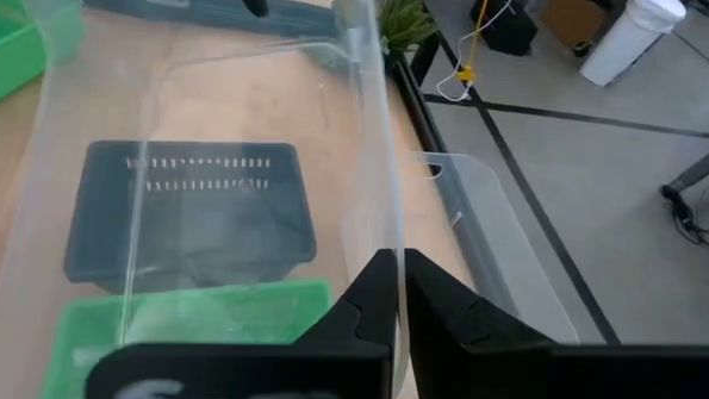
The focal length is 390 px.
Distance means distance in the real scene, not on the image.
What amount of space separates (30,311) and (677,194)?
268.6 centimetres

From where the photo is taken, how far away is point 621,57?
102.94 inches

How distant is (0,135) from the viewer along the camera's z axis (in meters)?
0.33

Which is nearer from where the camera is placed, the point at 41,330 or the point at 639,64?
the point at 41,330

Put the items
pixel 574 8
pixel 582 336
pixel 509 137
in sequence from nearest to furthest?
pixel 582 336 < pixel 509 137 < pixel 574 8

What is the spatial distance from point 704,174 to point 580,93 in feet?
2.99

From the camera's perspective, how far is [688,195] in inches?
83.51

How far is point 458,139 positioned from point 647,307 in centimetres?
106.6

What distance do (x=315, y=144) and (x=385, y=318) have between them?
37.0cm

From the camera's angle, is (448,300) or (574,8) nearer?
(448,300)

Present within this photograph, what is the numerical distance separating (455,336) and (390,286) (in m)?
0.02

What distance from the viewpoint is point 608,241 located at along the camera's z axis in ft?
5.69

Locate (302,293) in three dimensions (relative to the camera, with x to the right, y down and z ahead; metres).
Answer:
(-0.035, 0.063, 0.260)

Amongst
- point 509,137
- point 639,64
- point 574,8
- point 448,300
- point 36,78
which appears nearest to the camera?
point 448,300

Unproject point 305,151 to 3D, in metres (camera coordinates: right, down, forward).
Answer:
(-0.052, -0.051, 0.413)

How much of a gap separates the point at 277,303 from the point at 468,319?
0.696 feet

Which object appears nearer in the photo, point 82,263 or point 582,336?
point 82,263

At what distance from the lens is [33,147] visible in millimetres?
331

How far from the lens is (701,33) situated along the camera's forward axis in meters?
4.16

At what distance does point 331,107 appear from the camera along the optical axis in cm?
47.1

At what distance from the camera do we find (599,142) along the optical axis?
2280mm

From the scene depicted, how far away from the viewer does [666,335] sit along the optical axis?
58.24 inches

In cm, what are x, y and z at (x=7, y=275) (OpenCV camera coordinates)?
(-23.9, 5.3, 26.6)
